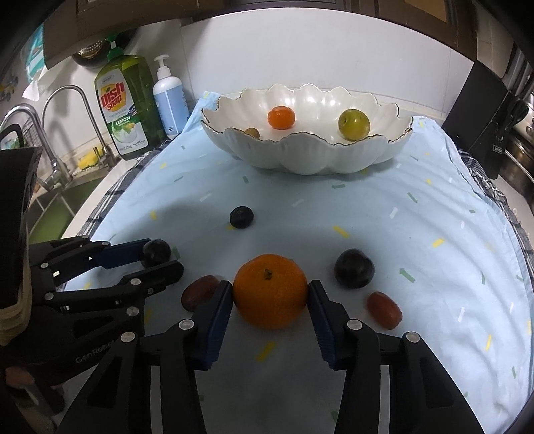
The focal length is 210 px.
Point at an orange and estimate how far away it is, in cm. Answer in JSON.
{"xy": [269, 285], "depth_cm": 10.6}
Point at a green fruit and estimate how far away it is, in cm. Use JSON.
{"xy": [353, 124], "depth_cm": 24.3}
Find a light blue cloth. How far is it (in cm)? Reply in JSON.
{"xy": [444, 250], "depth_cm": 13.8}
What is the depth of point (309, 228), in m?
0.172
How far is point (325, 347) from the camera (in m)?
0.076
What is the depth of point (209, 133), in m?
0.205
